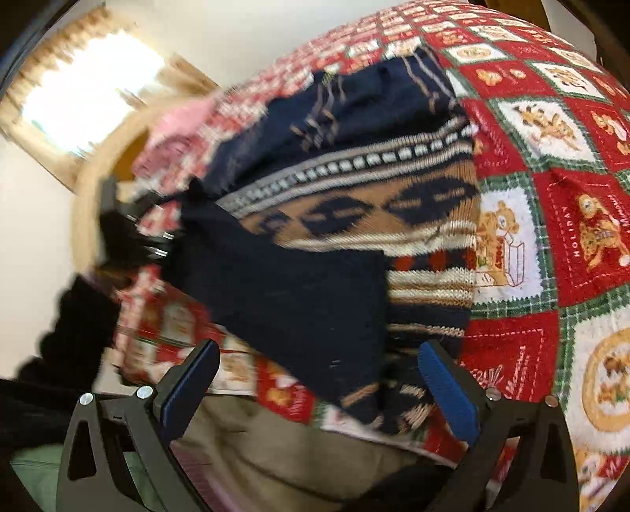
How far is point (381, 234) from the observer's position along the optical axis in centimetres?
16.8

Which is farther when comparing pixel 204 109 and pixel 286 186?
pixel 204 109

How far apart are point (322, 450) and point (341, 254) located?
0.158m

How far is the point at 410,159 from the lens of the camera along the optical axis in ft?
0.546

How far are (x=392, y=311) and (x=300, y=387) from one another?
104mm

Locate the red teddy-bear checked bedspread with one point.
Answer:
(551,220)

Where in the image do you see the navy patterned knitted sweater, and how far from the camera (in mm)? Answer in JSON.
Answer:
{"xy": [354, 204], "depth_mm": 187}

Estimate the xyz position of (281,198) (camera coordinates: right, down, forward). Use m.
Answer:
(-0.038, -0.076, 0.244)

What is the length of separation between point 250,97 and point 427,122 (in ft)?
2.857

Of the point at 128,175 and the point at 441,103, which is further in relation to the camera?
the point at 128,175

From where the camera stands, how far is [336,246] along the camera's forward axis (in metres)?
0.188

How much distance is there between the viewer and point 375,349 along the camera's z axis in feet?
0.470

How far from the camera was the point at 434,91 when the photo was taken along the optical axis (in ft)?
0.492

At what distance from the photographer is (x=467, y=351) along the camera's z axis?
0.438ft

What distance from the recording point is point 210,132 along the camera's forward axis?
801 millimetres

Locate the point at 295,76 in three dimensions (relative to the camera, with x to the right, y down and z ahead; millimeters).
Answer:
(-61, -533, 500)

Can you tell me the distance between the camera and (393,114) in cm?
17.5

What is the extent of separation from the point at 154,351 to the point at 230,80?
2376 millimetres

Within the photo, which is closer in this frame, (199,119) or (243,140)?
(243,140)
